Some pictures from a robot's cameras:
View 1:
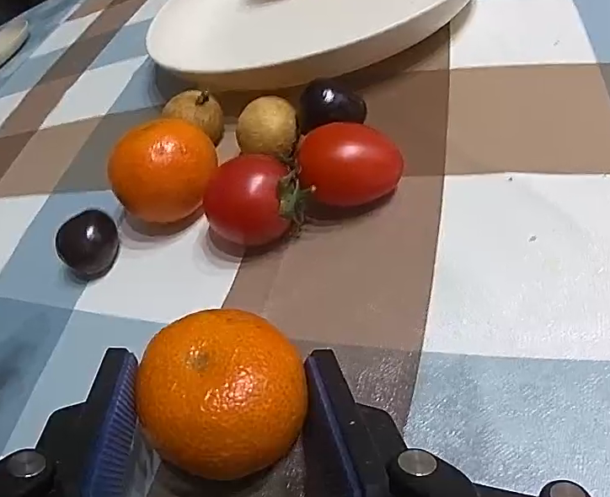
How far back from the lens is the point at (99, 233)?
7.6 inches
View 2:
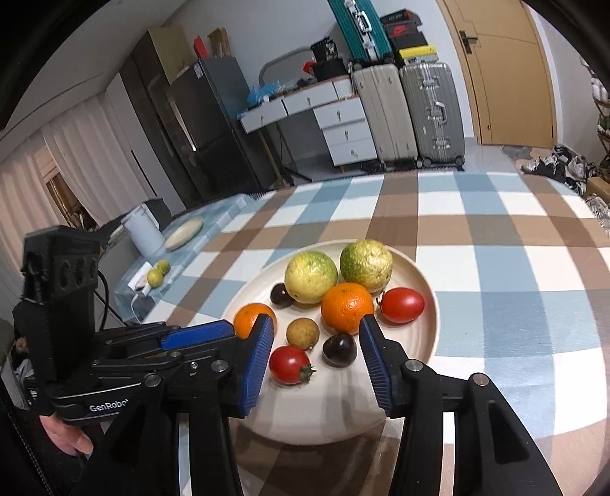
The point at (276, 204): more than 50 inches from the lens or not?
No
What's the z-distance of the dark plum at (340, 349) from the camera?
6.5 inches
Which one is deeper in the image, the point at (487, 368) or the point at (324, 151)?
The point at (324, 151)
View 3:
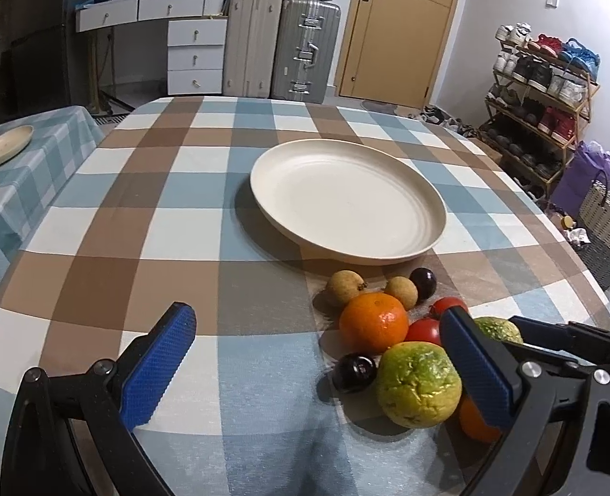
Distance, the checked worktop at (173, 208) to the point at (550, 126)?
76.0 inches
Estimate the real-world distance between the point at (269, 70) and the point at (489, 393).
76.9 inches
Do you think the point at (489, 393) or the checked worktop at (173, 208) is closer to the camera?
The point at (489, 393)
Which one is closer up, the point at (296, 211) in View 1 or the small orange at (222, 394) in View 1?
The small orange at (222, 394) in View 1
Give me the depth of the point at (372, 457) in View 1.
3.4 inches
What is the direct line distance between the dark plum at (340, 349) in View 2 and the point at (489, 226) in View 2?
9.2 inches
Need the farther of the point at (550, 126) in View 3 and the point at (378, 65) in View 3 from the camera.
The point at (378, 65) in View 3
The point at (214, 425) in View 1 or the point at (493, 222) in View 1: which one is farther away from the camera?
The point at (493, 222) in View 1
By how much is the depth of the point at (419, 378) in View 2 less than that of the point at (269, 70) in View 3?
60.6 inches
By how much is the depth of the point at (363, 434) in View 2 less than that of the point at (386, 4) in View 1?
5.3 inches
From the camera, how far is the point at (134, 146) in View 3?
14.3 inches
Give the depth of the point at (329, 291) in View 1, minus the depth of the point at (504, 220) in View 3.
-8.3 inches
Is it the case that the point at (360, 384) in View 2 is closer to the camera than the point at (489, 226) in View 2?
Yes
